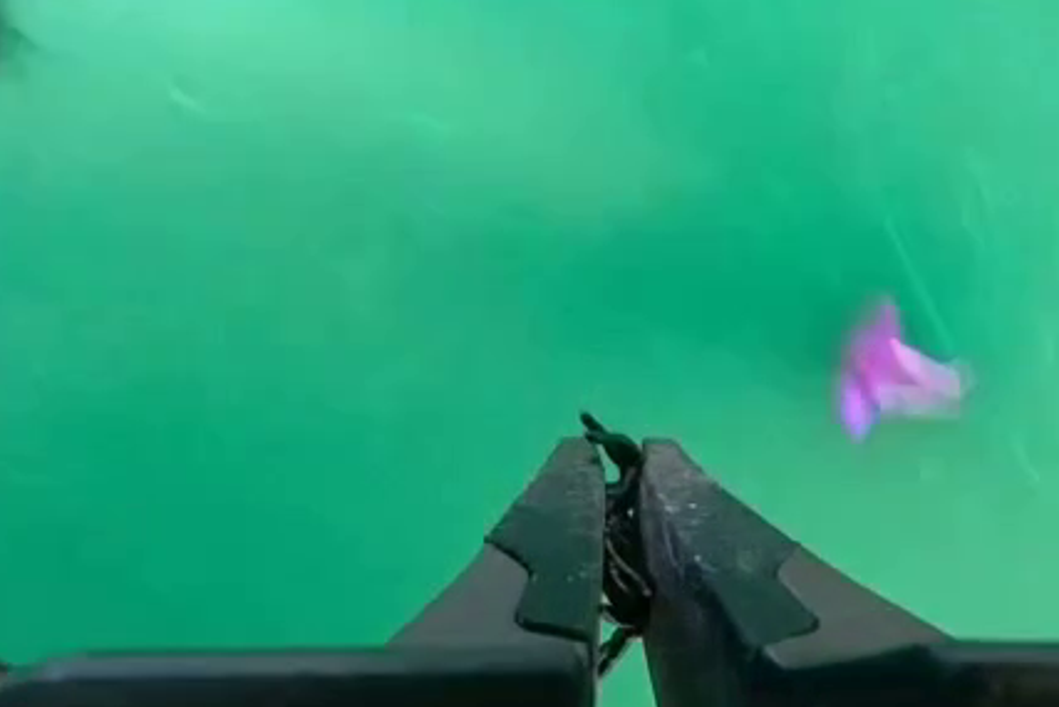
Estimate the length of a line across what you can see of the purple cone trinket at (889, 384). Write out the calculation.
Physical span ≈ 2.0 cm
Edges: (844, 430), (921, 353)
Span in the image = sqrt((921 - 844)^2 + (430 - 353)^2) = 109 px
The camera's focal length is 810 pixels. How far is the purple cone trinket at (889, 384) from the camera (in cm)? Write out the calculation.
Depth = focal length * physical span / span in the image = 810 * 2.0 / 109 = 14.9 cm
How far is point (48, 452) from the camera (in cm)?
20.4
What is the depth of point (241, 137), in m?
0.171
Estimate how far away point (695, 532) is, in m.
0.078
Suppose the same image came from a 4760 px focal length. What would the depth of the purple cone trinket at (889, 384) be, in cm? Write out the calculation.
Depth = focal length * physical span / span in the image = 4760 * 2.0 / 109 = 87.3 cm
